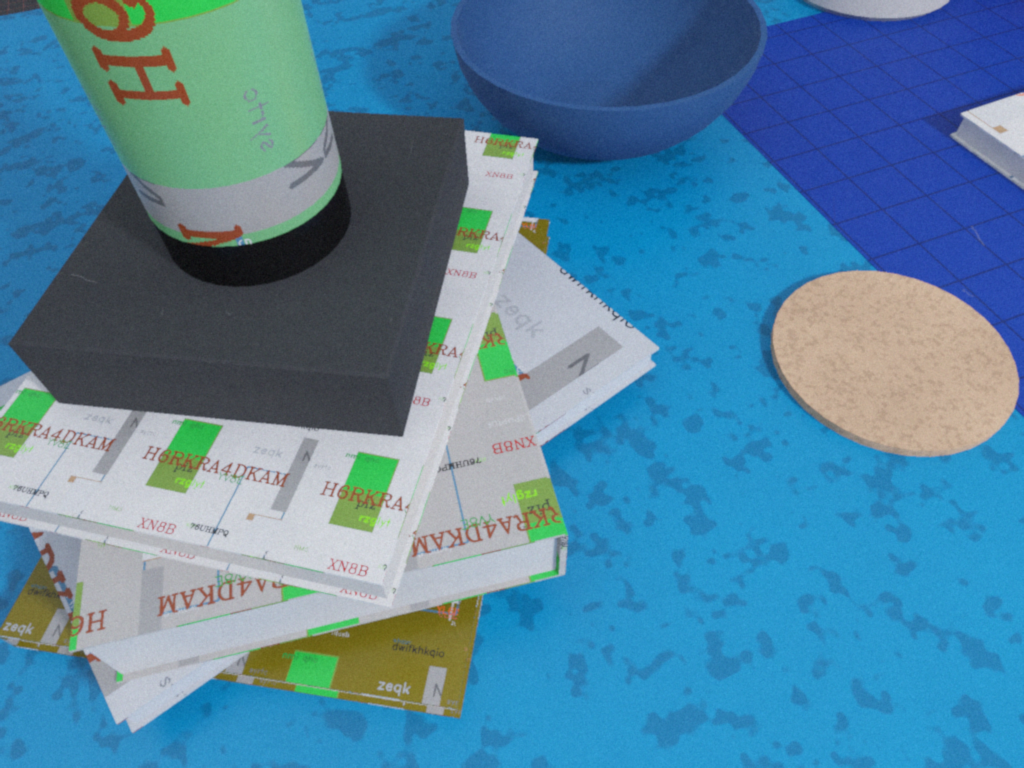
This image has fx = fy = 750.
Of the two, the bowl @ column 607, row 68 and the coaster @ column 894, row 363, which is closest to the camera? The coaster.
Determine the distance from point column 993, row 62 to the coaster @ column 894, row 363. 26.0 cm.
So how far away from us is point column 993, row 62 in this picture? 44.0 cm.
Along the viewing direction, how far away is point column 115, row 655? 20.6 cm.
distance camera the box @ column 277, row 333 19.8 cm.
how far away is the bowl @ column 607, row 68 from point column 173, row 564 35.9 cm.
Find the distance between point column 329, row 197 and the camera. 20.7 cm.
